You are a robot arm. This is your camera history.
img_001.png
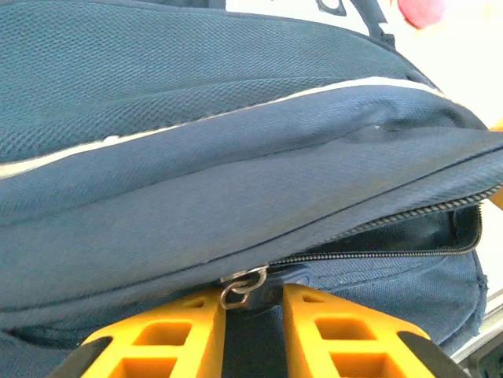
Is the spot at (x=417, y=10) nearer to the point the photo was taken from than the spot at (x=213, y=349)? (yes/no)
No.
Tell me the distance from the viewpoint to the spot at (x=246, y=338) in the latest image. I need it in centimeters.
~9.4 centimetres.
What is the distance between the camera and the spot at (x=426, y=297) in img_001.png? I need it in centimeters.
~12.5 centimetres.
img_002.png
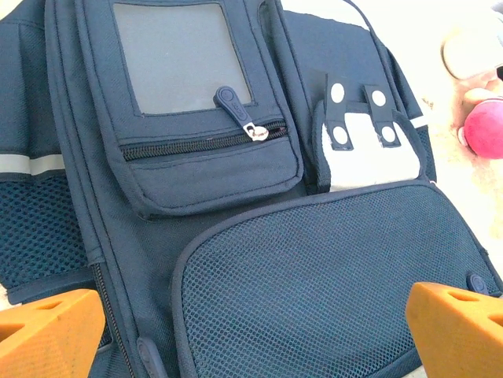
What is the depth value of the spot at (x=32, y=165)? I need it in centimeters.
~17.4 centimetres.
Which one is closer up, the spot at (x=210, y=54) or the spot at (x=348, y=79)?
The spot at (x=210, y=54).
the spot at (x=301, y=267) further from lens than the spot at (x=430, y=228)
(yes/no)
No.
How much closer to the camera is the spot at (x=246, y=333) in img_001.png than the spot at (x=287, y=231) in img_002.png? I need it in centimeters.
7.2 centimetres.
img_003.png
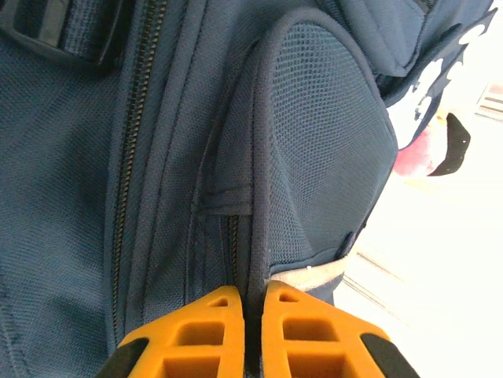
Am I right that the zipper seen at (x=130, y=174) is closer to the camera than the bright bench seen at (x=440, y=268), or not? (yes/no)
Yes.
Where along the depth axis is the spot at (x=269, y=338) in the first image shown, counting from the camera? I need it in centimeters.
~9.6 centimetres.
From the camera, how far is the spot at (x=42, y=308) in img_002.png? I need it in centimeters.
~7.6 centimetres.
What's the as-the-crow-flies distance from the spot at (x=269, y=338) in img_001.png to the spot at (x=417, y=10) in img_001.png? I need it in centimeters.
~47.2 centimetres.
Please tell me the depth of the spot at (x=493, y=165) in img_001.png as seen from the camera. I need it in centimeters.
~7.6 centimetres.
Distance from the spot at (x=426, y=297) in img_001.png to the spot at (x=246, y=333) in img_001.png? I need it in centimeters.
~8.0 centimetres.
